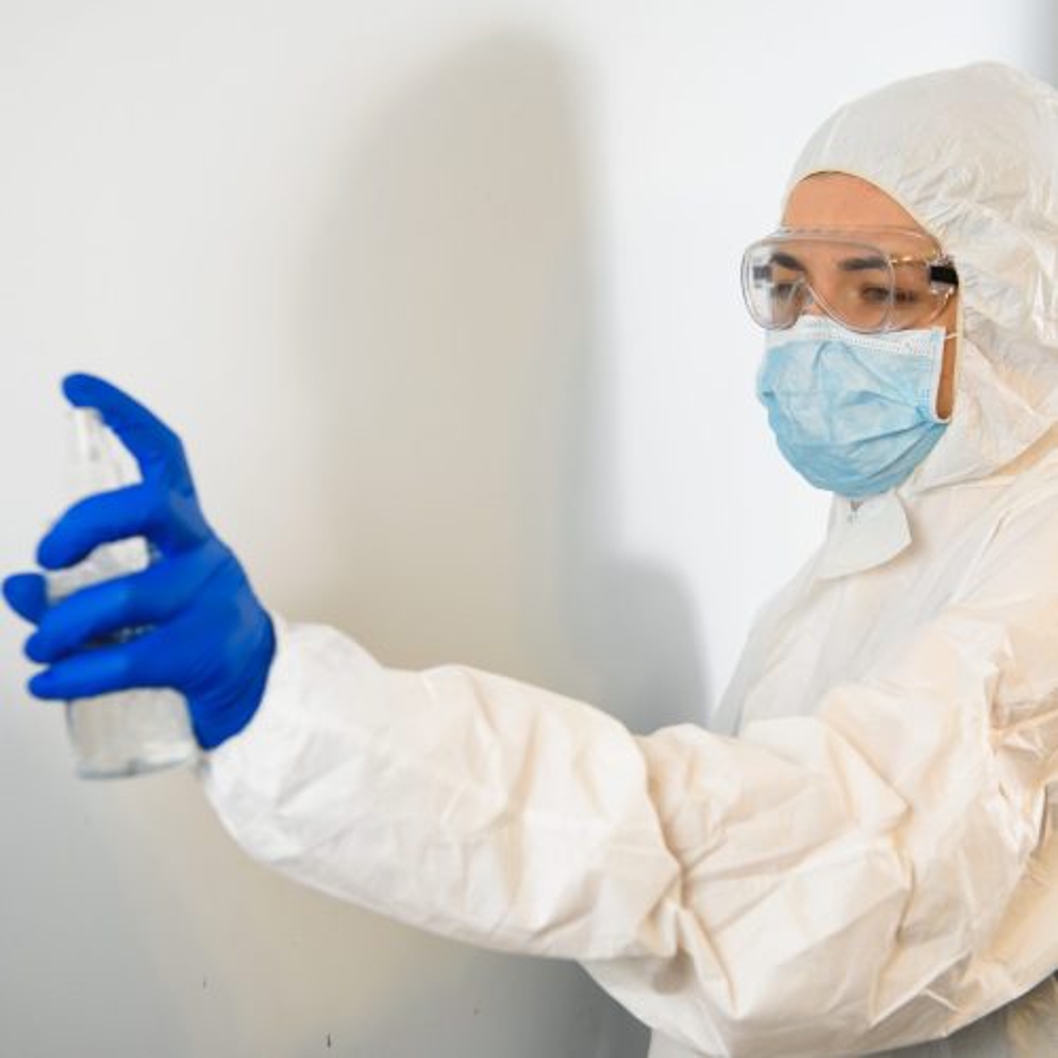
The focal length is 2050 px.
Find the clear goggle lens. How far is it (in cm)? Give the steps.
Location: (847, 278)
Edges: (743, 276), (957, 280)
Span in the image = √((957 − 743)² + (280 − 276)²) = 214 px
Physical span ≈ 14.3 cm
Depth = focal length × physical span / span in the image = 2050 × 14.3 / 214 = 137.0 cm
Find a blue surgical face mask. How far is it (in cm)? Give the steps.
Location: (853, 403)
Edges: (762, 367), (938, 436)
Span in the image = √((938 − 762)² + (436 − 367)²) = 189 px
Physical span ≈ 12.7 cm
Depth = focal length × physical span / span in the image = 2050 × 12.7 / 189 = 137.8 cm
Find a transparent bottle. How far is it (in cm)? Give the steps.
Location: (140, 709)
Edges: (89, 409), (136, 773)
Span in the image = √((136 − 89)² + (773 − 409)²) = 367 px
Physical span ≈ 18.0 cm
Depth = focal length × physical span / span in the image = 2050 × 18.0 / 367 = 100.5 cm
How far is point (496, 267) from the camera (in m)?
1.373
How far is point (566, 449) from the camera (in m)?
1.458
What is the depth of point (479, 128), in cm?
134.0
